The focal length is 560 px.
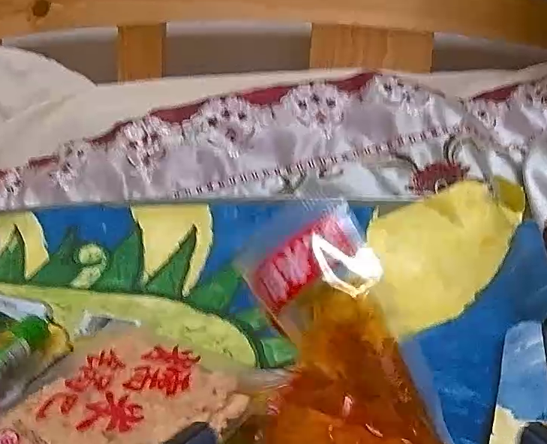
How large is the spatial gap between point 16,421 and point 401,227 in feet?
0.742

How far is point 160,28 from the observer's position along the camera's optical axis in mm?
520

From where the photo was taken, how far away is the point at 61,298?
1.043ft

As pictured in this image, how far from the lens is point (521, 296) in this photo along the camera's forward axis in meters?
0.231

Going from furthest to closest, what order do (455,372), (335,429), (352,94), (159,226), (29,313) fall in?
(352,94) > (159,226) > (29,313) > (455,372) > (335,429)

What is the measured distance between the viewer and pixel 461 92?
472mm

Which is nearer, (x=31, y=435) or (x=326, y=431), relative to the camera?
(x=326, y=431)

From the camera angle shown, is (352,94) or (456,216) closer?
(456,216)

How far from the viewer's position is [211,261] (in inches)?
12.96

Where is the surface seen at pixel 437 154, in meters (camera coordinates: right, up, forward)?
(0.118, 0.051, 0.396)

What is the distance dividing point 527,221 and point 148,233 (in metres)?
0.225

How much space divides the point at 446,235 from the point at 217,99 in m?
0.229

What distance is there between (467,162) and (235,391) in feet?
0.883

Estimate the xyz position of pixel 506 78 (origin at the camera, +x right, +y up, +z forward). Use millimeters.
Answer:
(209, 138, 475)

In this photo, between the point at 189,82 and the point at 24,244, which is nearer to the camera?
the point at 24,244

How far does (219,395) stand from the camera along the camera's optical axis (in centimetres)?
17.8

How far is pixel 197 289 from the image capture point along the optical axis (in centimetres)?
31.1

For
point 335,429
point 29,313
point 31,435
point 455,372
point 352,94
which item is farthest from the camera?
point 352,94

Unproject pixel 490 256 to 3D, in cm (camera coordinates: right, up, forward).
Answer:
(11.2, -1.6, 27.6)

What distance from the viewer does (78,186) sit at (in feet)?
1.405

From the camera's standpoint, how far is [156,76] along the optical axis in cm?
53.4

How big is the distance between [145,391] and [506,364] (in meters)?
0.139

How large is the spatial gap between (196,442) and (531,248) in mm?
198
